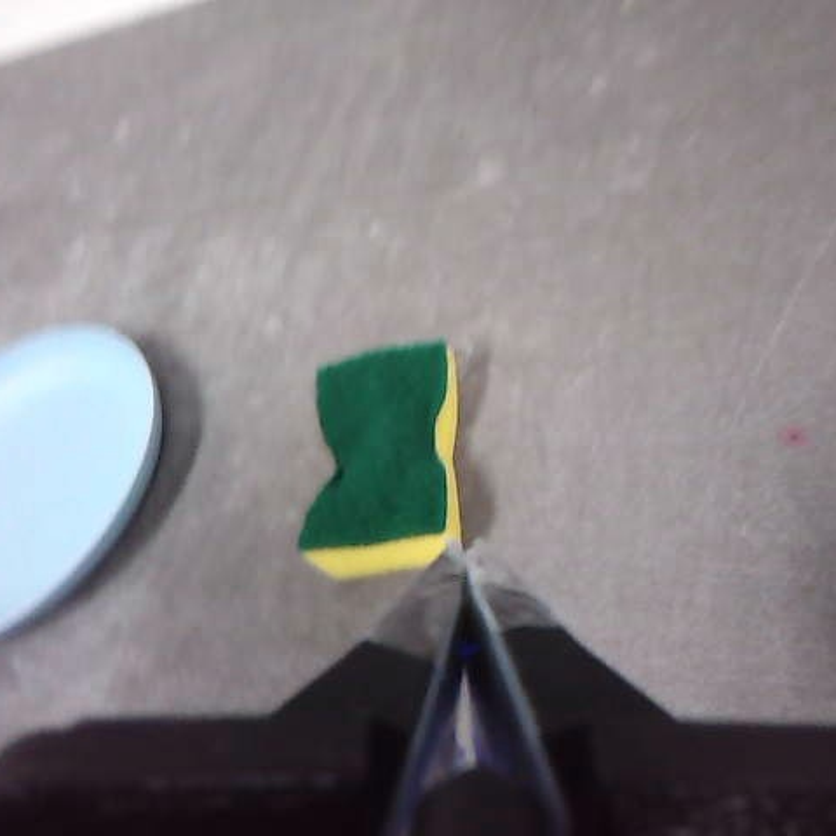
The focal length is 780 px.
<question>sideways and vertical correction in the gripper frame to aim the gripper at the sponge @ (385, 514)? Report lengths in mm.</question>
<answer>left: 33 mm / down: 82 mm</answer>
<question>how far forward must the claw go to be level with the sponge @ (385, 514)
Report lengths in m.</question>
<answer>about 0.170 m</answer>
